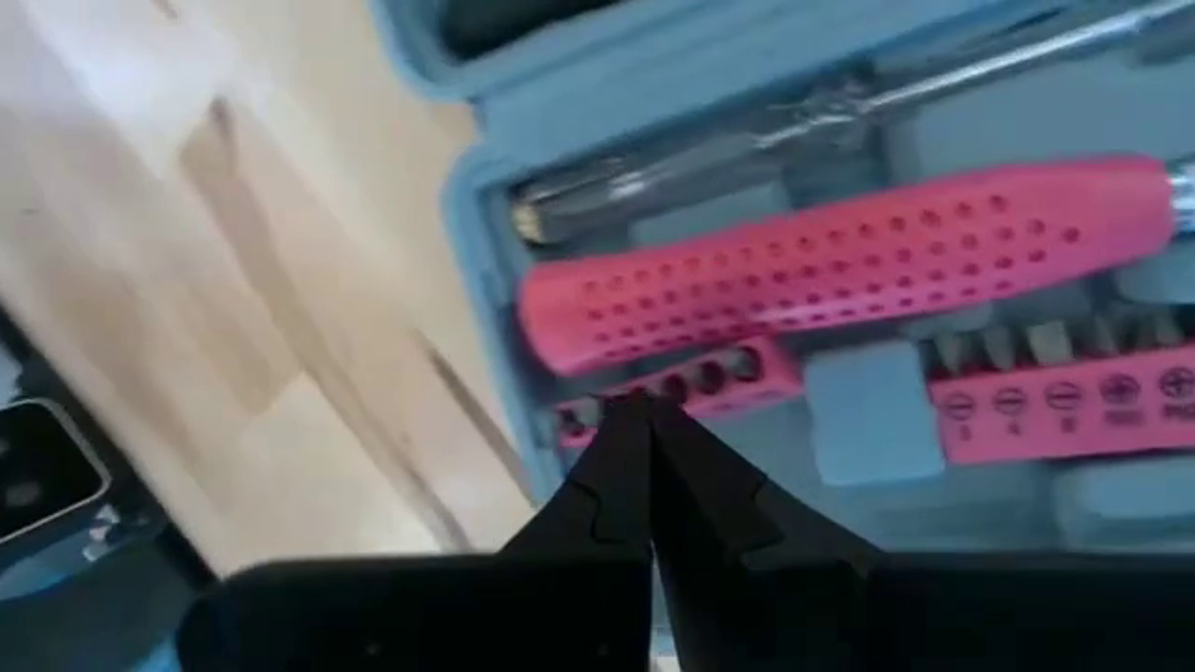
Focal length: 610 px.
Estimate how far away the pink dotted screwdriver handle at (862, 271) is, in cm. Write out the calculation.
Physical span: about 2.0 cm
Opposite edges: (848, 200), (872, 319)
Apparent span = sqrt((872 - 848)^2 + (319 - 200)^2) = 121 px
Depth = focal length * physical span / apparent span = 610 * 2.0 / 121 = 10.1 cm
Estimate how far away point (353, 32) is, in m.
0.151
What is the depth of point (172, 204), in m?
0.184
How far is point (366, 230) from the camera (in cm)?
16.5
